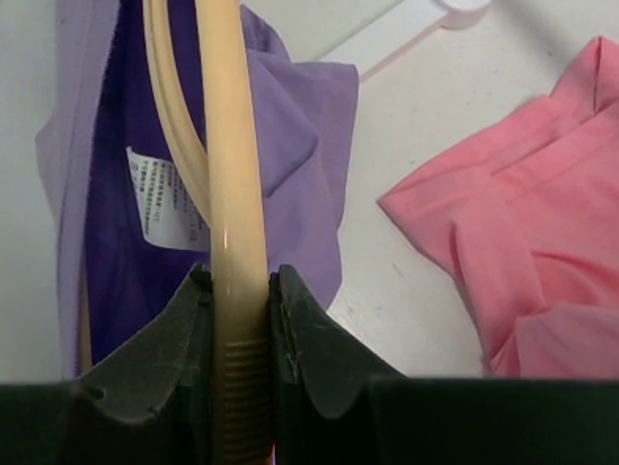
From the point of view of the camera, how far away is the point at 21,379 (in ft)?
1.321

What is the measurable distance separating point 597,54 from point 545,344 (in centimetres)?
25.0

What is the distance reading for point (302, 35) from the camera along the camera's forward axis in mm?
471

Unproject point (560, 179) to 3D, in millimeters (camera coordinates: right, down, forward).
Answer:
(181, -39, 466)

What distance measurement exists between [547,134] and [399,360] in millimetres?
201

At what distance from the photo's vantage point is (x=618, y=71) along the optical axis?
1.613 ft

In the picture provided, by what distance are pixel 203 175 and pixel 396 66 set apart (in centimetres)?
35.8

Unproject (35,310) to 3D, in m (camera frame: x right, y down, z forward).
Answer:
(-0.187, 0.054, 0.411)

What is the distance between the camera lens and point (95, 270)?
0.646 feet

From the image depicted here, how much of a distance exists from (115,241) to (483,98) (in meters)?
0.361

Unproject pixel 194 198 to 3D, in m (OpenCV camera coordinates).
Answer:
(-0.029, -0.008, 0.152)

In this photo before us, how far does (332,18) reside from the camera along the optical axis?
47.6cm

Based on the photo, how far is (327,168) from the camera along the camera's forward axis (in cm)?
43.7

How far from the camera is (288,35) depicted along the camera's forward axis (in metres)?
0.470

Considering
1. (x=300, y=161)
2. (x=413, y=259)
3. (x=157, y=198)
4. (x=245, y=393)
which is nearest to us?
(x=245, y=393)

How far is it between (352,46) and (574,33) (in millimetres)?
184

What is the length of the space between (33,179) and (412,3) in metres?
0.311

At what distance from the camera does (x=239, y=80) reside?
5.27 inches

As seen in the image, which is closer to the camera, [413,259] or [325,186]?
[325,186]

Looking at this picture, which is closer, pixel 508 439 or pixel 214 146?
pixel 508 439

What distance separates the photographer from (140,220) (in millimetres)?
186

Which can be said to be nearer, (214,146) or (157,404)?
(157,404)

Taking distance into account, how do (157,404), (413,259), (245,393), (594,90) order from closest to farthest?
(157,404), (245,393), (413,259), (594,90)
